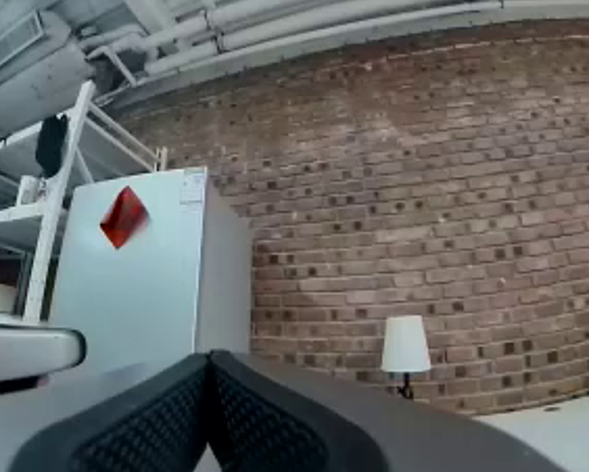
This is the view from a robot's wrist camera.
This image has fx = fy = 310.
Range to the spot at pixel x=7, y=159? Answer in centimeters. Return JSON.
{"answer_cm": 121}
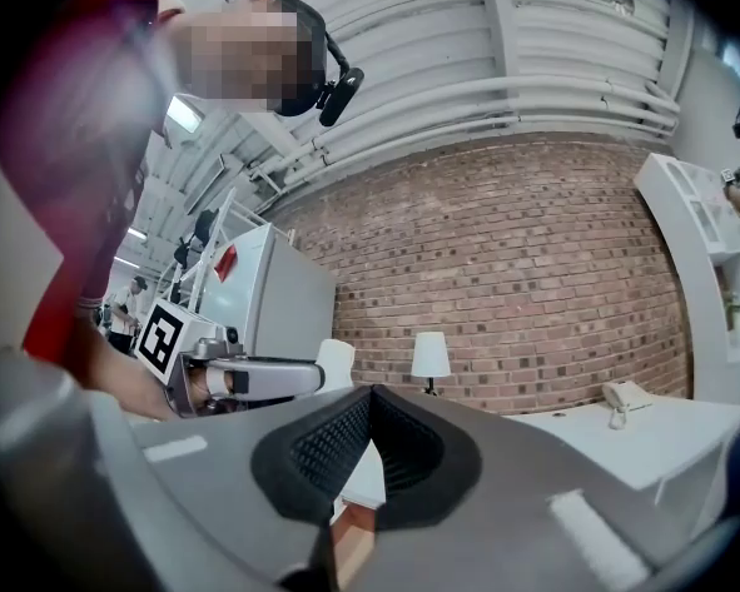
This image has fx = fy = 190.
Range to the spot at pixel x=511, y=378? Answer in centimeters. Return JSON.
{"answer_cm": 69}
